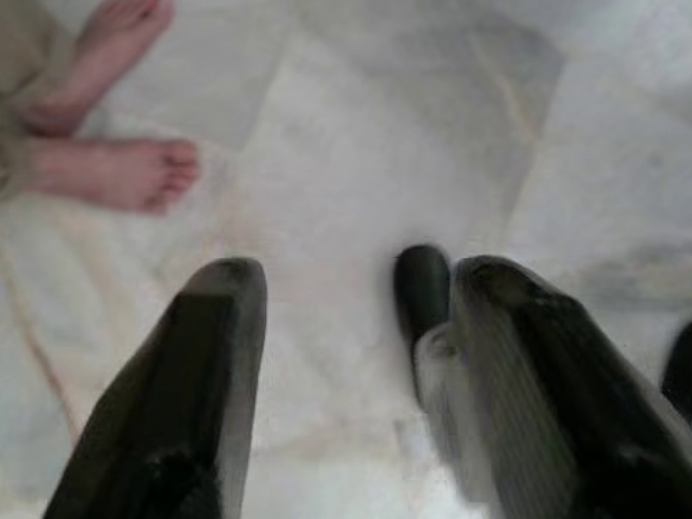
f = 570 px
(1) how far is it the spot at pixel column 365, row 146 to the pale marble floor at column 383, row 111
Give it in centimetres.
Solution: Roughly 4.6 cm.
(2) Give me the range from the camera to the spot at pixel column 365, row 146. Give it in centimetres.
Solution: Roughly 66.1 cm.
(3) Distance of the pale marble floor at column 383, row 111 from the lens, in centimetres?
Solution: Roughly 65.9 cm.
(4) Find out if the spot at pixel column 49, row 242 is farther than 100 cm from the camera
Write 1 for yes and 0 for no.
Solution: 0
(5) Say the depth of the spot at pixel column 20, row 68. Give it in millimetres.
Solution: Roughly 537 mm.
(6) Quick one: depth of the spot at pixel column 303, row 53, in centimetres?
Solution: Roughly 66.9 cm.
